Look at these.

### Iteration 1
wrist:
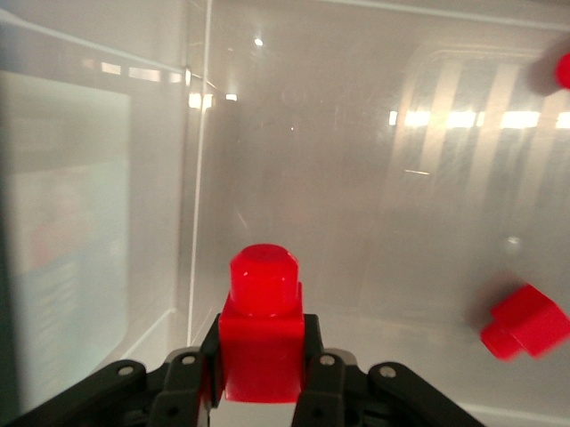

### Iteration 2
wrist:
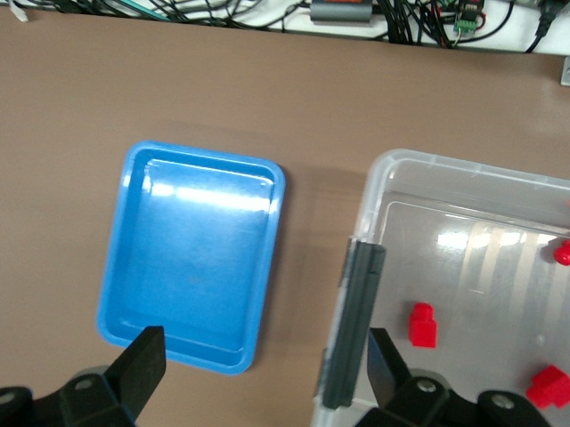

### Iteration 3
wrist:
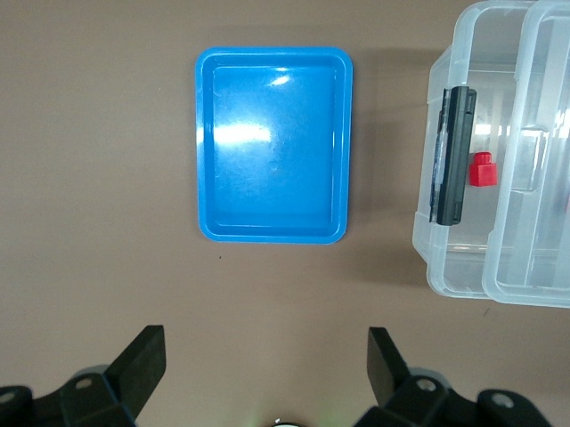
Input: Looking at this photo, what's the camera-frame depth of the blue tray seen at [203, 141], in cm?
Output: 59.8 centimeters
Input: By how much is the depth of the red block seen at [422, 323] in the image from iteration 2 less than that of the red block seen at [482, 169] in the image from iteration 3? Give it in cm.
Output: 10.8 centimeters
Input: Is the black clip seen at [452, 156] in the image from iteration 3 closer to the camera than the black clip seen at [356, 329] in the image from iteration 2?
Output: no
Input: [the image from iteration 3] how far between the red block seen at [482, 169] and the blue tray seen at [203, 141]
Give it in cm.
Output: 47.4 centimeters
